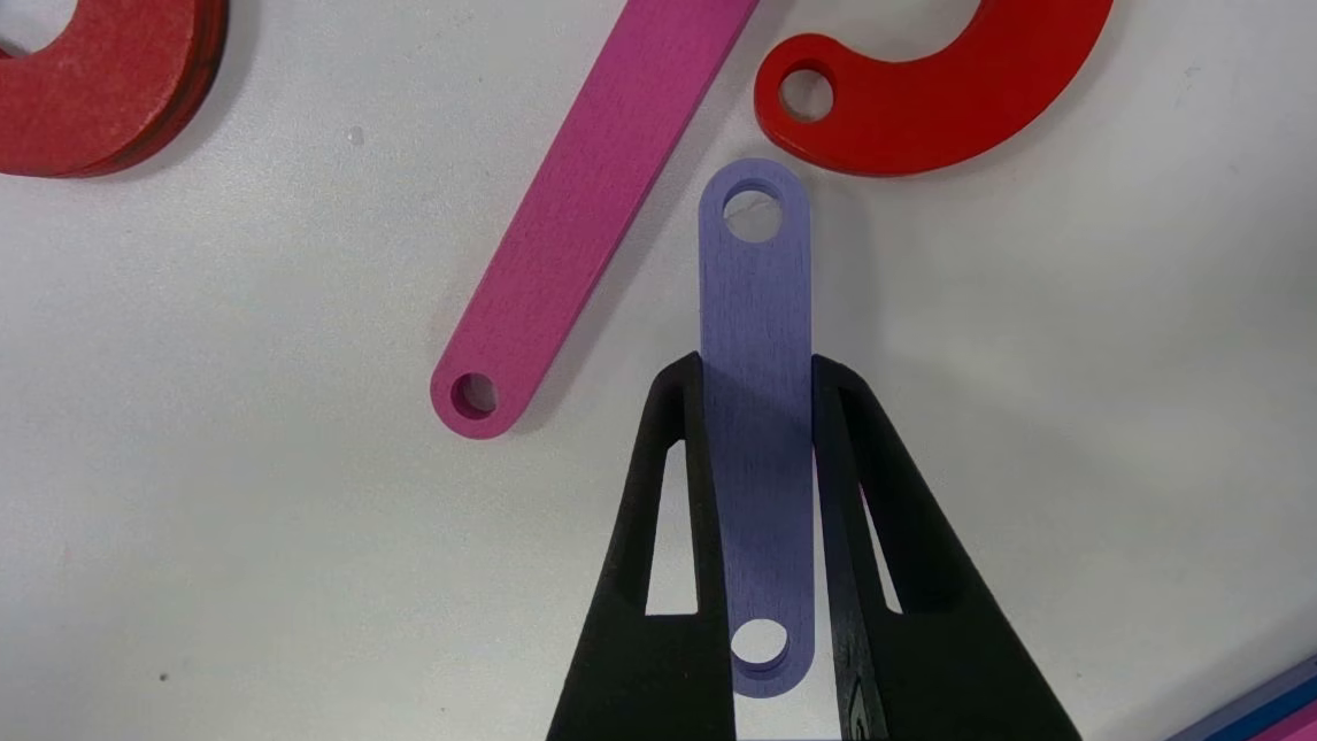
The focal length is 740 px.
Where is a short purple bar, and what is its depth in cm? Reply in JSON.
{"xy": [755, 277], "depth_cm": 11.8}
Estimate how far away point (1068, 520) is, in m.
0.145
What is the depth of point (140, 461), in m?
0.153
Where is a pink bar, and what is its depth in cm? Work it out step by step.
Position in the image: (594, 207)
Edges: (535, 175), (628, 229)
Apparent span = sqrt((628 - 535)**2 + (229 - 175)**2) = 108 px
Actual span ~ 1.9 cm
Depth = focal length * actual span / apparent span = 740 * 1.9 / 108 = 13.0 cm
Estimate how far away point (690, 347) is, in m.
0.141
